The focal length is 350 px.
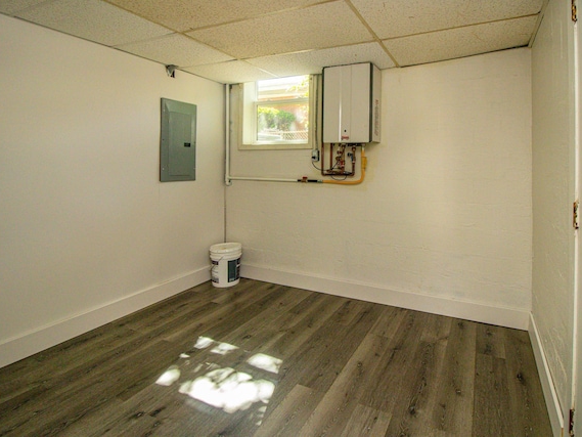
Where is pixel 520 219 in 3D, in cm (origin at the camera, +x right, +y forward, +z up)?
(186, 282, -1)

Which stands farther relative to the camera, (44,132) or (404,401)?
(44,132)

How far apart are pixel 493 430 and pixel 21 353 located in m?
2.96

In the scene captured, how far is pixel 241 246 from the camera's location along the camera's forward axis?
4243mm

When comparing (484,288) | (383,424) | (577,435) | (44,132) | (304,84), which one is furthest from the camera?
(304,84)

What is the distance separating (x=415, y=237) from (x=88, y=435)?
9.14ft

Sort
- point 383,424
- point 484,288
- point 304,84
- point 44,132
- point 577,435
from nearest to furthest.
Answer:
point 577,435 < point 383,424 < point 44,132 < point 484,288 < point 304,84

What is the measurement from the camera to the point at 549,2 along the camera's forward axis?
192 centimetres

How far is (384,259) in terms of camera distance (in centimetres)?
344

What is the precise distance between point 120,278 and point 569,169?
3263 millimetres

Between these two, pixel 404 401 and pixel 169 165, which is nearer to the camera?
pixel 404 401

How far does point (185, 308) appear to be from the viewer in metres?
3.34

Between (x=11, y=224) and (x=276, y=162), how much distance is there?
2.42 meters

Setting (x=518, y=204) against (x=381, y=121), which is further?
(x=381, y=121)

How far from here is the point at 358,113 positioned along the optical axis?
317cm

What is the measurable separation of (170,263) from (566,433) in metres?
3.27

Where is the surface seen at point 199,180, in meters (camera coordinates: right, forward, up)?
(-1.01, 3.95, 0.42)

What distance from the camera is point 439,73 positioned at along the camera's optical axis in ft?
10.1

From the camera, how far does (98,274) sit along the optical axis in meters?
2.96

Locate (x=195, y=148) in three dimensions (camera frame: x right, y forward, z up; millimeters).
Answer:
(-1022, 3832, 750)

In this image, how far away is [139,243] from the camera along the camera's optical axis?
3294 mm

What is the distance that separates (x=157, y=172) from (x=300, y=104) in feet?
5.54

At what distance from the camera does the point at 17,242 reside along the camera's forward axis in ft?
7.99
